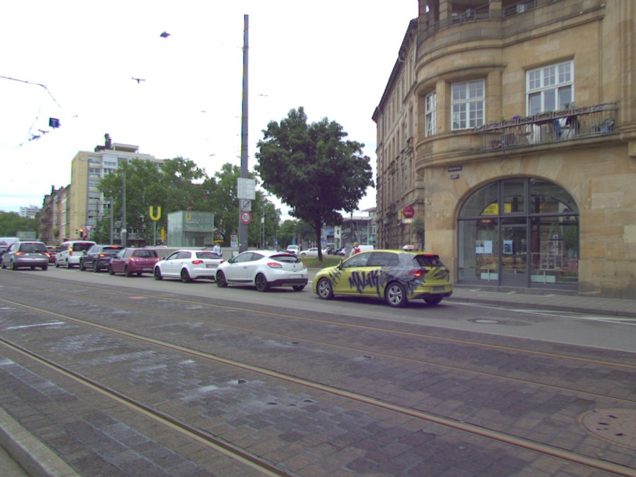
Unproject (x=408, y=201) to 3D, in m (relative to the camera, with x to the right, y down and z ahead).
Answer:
(6.36, -2.51, 33.64)

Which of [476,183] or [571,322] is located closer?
[571,322]

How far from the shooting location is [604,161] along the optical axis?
44.7 feet

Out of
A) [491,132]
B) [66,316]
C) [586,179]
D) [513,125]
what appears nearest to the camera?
[66,316]

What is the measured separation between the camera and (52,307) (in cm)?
1151

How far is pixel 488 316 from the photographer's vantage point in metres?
10.4

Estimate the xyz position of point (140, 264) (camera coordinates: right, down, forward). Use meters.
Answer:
(-8.78, 1.25, 24.96)

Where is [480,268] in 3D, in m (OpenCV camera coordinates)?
(5.79, 1.05, 16.90)

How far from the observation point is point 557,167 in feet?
47.9

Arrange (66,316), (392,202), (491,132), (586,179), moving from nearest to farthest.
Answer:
1. (66,316)
2. (586,179)
3. (491,132)
4. (392,202)

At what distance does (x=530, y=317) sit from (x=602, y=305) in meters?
2.91

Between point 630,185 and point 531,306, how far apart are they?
4.61 m

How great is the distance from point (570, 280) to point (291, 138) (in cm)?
2308

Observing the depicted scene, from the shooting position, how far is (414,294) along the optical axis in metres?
11.6

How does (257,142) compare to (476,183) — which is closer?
(476,183)

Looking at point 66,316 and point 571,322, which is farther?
point 66,316

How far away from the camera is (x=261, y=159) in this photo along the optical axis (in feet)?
112

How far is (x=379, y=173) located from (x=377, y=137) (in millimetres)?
4475

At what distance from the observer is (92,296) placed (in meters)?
14.7

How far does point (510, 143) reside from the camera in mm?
15919

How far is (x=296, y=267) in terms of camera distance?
16618 millimetres

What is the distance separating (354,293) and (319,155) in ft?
71.6

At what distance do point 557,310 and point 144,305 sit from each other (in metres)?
10.3
